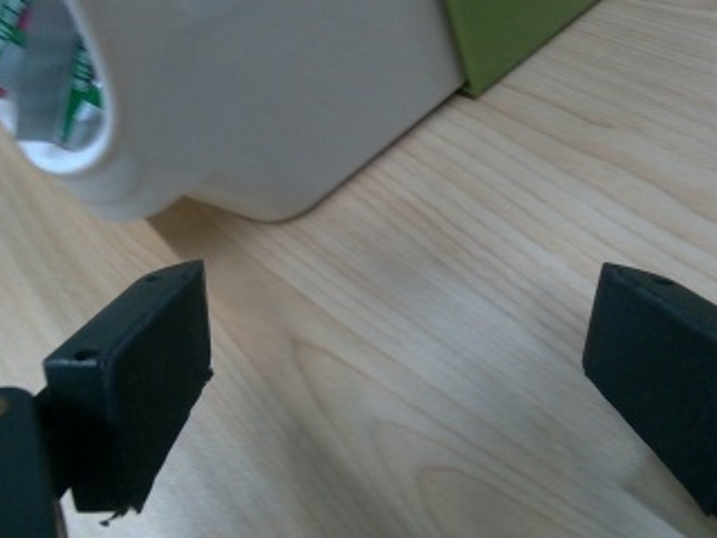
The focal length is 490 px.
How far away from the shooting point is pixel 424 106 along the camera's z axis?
169mm

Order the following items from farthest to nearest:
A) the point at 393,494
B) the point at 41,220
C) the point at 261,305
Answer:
the point at 41,220
the point at 261,305
the point at 393,494

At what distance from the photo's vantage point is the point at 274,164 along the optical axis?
0.132 metres

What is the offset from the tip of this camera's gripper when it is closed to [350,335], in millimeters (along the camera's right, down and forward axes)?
(-9, 9, 20)

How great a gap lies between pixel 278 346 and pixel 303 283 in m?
0.021

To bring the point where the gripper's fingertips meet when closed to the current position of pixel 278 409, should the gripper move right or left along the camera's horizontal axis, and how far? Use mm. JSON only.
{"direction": "left", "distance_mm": 27}

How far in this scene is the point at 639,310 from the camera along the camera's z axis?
0.083 m

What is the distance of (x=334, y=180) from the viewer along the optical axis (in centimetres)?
15.6

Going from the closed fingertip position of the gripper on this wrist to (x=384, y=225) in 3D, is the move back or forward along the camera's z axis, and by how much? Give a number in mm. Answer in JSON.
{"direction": "forward", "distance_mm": 40}

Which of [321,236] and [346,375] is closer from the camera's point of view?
[346,375]

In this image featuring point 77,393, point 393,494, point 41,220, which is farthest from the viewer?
point 41,220

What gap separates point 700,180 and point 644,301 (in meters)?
0.097

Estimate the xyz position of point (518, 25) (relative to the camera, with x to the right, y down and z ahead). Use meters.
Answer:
(0.056, -0.085, 0.171)

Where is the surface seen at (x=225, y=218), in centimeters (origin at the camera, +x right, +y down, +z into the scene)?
(-4.4, -1.7, 15.9)

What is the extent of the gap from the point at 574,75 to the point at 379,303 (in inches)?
4.83

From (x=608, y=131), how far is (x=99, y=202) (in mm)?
158

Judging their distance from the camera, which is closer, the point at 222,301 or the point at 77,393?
the point at 77,393

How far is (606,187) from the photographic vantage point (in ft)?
0.504

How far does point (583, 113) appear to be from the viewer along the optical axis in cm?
17.3

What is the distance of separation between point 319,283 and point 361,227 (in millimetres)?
24

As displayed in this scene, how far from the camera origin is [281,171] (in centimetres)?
13.6

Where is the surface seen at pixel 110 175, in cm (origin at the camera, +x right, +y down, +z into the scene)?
(-5.1, -1.9, 9.9)

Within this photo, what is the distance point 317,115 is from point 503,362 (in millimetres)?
82

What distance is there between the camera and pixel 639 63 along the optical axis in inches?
7.32

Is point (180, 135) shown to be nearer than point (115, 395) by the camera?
No

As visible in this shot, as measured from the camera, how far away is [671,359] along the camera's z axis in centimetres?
7.6

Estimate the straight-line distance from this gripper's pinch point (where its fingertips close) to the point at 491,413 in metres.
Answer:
0.037
